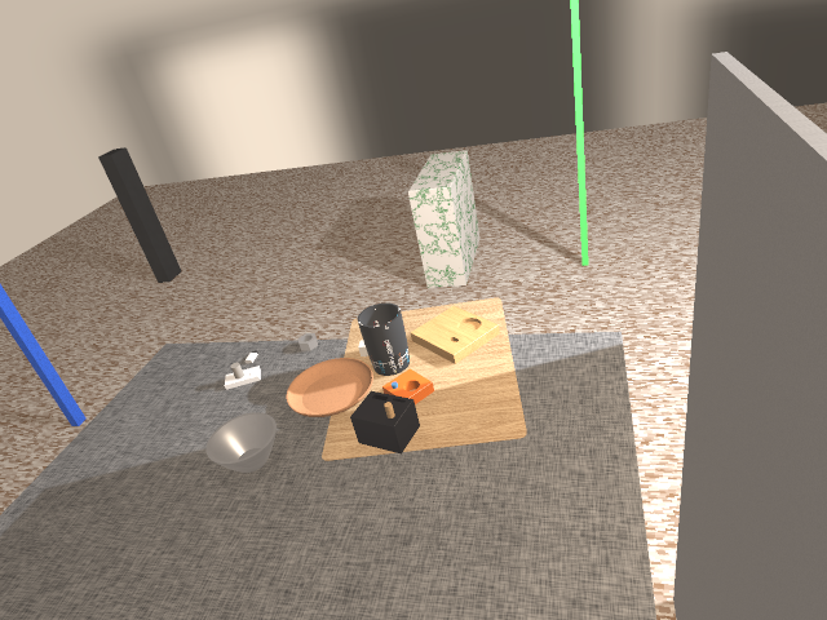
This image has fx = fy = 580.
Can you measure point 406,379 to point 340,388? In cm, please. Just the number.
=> 13.8
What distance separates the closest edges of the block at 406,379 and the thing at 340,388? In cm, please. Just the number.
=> 2.2
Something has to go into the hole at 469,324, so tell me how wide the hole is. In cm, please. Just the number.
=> 5.0
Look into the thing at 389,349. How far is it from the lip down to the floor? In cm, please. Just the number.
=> 11.2
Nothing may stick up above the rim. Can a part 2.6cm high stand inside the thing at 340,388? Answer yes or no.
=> no
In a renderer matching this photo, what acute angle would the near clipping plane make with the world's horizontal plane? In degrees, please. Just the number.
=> 59
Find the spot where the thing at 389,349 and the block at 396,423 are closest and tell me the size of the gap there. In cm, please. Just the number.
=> 11.2
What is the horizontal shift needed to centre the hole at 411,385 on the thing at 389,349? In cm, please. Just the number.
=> 11.5
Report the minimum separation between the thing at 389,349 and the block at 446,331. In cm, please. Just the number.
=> 3.8
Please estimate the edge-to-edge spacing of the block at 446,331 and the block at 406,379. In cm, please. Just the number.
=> 7.9
